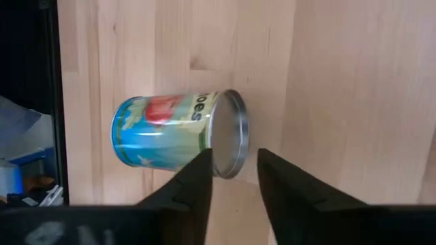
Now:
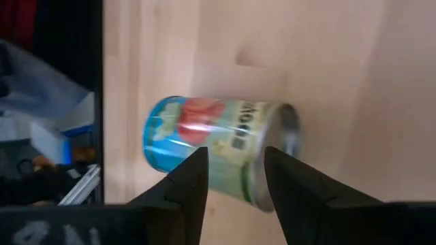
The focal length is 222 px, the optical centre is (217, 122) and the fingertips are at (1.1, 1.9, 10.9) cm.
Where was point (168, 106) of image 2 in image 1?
[135, 101]
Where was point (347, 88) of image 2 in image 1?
[278, 81]
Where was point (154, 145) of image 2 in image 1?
[123, 143]
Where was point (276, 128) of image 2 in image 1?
[227, 110]
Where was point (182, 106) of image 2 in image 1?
[147, 100]
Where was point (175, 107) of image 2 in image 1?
[141, 100]
